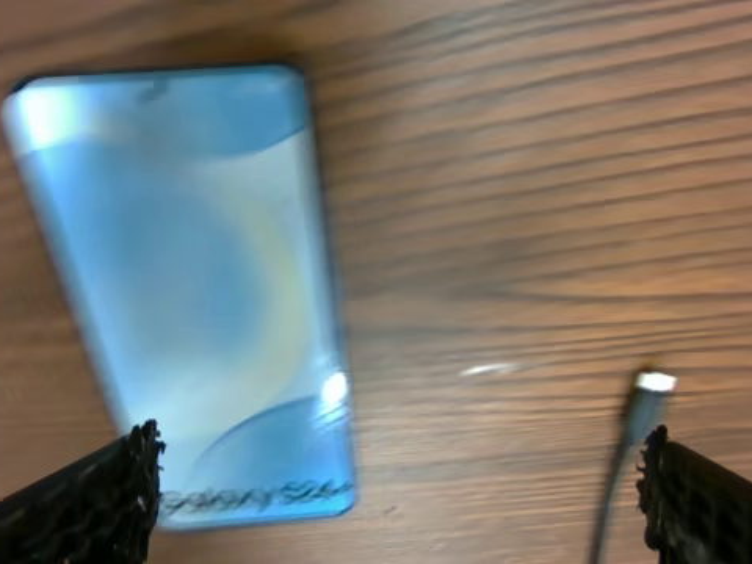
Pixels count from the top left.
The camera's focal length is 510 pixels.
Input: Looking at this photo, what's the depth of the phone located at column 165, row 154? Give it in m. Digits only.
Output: 0.133
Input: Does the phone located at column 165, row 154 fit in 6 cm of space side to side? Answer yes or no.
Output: No
